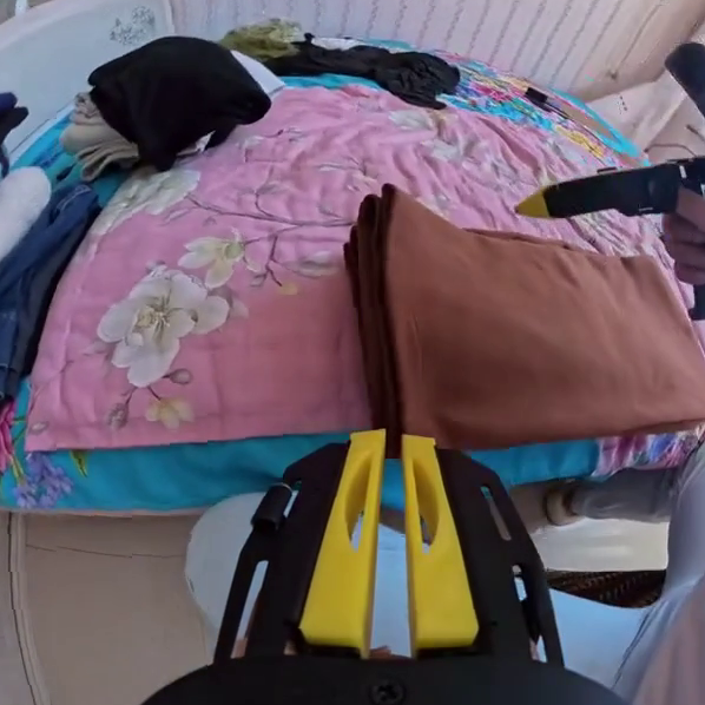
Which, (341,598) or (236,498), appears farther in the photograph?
(236,498)

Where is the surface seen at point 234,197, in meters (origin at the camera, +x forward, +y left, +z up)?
(0.414, 0.157, 0.209)

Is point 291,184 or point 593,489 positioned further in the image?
point 593,489

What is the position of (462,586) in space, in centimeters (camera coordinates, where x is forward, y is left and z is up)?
(5.7, -2.3, -5.0)

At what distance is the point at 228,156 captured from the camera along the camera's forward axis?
1.616ft

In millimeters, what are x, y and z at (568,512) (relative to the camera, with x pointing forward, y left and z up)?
(702, -589, -412)

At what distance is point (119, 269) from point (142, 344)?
0.395 feet

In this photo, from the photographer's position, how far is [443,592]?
56 mm

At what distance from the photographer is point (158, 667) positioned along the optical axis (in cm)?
51.9

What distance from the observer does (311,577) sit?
0.06 metres

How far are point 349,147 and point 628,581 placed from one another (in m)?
0.84

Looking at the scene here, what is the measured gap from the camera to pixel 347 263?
36.4 centimetres

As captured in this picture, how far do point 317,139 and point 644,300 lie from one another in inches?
22.77

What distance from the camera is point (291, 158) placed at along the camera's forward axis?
49.0 cm

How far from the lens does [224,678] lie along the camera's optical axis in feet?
0.12

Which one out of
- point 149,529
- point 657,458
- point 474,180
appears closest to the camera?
point 657,458

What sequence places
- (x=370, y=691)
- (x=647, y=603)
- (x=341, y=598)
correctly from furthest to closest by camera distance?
(x=647, y=603), (x=341, y=598), (x=370, y=691)

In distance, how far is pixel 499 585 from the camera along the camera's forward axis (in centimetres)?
5.5

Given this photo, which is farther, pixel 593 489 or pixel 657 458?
pixel 593 489

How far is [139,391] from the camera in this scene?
27.5cm

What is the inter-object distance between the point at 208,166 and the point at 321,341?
0.39 meters

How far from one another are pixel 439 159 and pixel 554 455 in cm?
52.8

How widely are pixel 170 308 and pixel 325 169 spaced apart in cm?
30.2
